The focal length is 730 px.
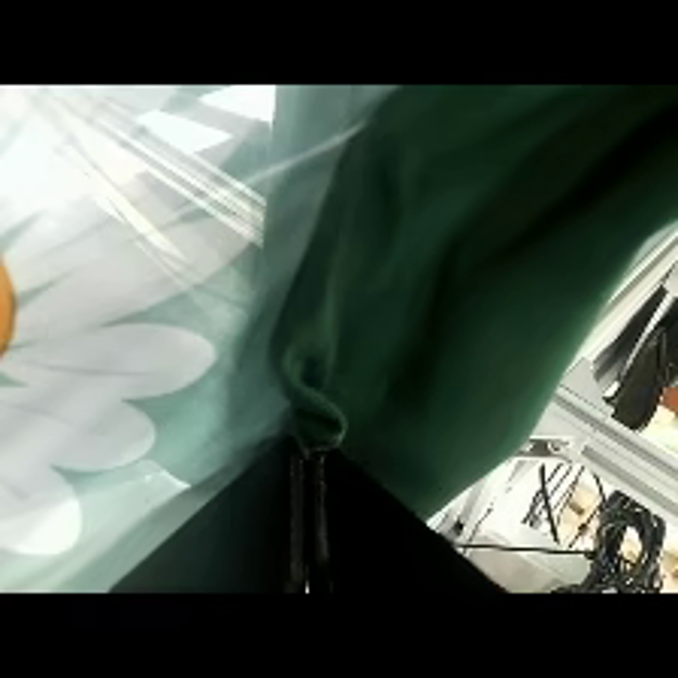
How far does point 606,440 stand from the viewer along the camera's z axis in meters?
0.365

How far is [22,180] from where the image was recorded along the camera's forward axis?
0.290 ft

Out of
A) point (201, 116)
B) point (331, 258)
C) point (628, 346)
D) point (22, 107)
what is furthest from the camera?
point (628, 346)

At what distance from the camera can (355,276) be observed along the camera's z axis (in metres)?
0.145

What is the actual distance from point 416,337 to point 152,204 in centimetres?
6.7

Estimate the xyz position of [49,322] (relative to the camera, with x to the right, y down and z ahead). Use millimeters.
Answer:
(-38, -4, 105)

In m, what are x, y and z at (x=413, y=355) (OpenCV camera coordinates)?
(0.020, 0.001, 0.153)

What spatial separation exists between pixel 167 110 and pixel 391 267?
62 millimetres

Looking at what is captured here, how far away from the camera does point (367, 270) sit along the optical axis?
5.72 inches

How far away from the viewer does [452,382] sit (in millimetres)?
153

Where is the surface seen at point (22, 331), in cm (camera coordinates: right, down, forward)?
(-4.1, -0.3, 10.2)

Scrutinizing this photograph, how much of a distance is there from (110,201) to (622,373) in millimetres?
541

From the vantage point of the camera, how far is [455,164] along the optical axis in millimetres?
143

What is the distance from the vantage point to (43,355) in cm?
10.7

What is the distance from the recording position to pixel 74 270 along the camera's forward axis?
4.03 inches

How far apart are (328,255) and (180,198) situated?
0.133 feet

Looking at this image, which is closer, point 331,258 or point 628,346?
point 331,258

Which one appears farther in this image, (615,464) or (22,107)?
(615,464)

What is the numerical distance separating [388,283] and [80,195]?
0.069 metres

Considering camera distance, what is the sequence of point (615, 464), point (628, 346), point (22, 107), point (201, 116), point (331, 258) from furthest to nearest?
point (628, 346) → point (615, 464) → point (331, 258) → point (201, 116) → point (22, 107)

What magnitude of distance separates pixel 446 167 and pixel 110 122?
7.2 centimetres

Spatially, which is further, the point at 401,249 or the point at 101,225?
the point at 401,249

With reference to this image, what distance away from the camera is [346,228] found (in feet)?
0.465
